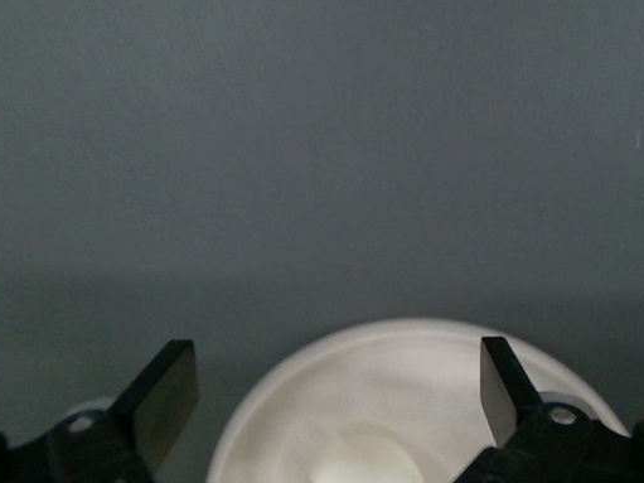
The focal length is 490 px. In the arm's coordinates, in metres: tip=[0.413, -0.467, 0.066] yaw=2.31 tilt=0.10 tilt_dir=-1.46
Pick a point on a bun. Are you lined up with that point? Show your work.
Bun: at (364, 462)
Spot straight below the gripper: (362, 310)
Gap right in the picture ≈ 0.000 m
Gap up in the picture ≈ -0.074 m
Picture right, in the arm's axes = (cos(yaw), sin(yaw)) = (cos(2.31), sin(2.31)) = (-0.674, 0.739)
Picture up, in the arm's axes = (-sin(yaw), cos(yaw)) = (-0.739, -0.674)
Move = gap right * picture right + gap up * picture up = 0.000 * (-0.674, 0.739) + (-0.074) * (-0.739, -0.674) = (0.055, 0.050) m
New position = tip + move = (0.413, -0.467) + (0.055, 0.050) = (0.468, -0.417) m
Distance to move = sqrt(0.055^2 + 0.050^2) = 0.074 m
Lined up (within 0.02 m)? 0.074 >= 0.02, so no
